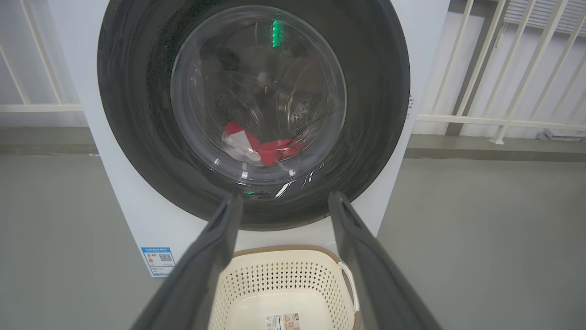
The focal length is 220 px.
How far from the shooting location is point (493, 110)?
1287 millimetres

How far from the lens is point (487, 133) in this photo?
1375 millimetres

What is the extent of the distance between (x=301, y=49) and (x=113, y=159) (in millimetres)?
383

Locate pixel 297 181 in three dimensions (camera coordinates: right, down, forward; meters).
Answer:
(0.009, 0.012, 0.461)

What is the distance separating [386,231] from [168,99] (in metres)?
0.785

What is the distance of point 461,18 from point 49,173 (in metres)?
1.972

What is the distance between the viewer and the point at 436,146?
1.360m

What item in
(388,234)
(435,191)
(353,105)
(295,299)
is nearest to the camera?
(353,105)

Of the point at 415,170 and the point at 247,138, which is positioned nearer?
the point at 247,138

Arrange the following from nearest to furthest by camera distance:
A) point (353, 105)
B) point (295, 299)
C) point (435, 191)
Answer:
1. point (353, 105)
2. point (295, 299)
3. point (435, 191)

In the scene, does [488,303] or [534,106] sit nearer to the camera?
[488,303]

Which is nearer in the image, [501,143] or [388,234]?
[388,234]

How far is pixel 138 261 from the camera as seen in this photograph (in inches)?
22.82

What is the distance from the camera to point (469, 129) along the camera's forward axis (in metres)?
1.371

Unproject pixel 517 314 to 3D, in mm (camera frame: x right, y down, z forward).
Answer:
(634, 390, 592)

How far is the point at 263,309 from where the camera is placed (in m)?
0.529

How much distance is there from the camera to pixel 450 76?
48.04 inches

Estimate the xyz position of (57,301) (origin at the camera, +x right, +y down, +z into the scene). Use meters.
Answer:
(-0.522, 0.277, 0.463)

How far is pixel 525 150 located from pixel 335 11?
1.704m

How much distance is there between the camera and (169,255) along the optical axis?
51.8 cm

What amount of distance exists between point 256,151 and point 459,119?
1.396 metres

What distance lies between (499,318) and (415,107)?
649 millimetres

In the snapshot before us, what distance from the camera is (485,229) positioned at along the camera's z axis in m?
0.903
